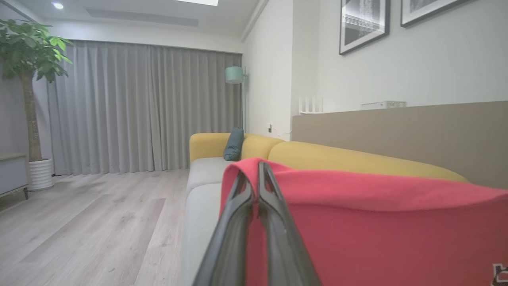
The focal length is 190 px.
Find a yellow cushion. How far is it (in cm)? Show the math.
Position in the image: (304, 156)
Edges: (270, 152), (461, 176)
Size in the image = sqrt((461 - 270)^2 + (176 - 152)^2) = 193 px
True size: about 106.5 cm
Depth = focal length * true size / size in the image = 190 * 106.5 / 193 = 104.8 cm
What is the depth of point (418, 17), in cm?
96.0
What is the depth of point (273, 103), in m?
2.228
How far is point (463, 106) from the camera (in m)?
0.624
